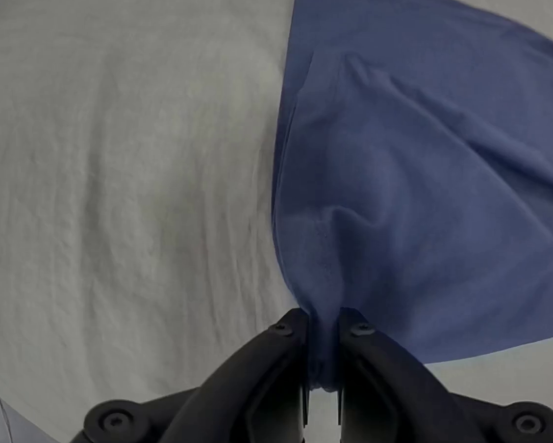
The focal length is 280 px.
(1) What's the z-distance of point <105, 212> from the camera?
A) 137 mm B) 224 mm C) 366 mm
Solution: A
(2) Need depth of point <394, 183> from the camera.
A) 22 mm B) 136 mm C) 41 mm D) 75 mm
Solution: B
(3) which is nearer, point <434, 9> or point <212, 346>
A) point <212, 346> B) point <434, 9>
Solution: A
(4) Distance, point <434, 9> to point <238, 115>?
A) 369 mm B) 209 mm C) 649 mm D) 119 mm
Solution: B
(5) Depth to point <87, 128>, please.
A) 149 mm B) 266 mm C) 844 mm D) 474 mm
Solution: A
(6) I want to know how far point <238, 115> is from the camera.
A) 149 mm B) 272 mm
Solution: A
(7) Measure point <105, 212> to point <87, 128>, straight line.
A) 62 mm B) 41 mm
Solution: A
